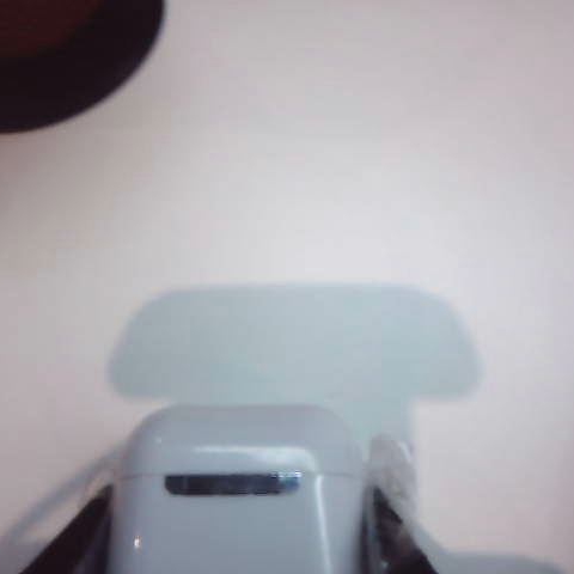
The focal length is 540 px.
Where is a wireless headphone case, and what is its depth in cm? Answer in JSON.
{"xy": [242, 493], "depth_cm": 9.1}
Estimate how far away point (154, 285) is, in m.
0.141
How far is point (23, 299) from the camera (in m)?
0.143
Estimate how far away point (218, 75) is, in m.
0.167
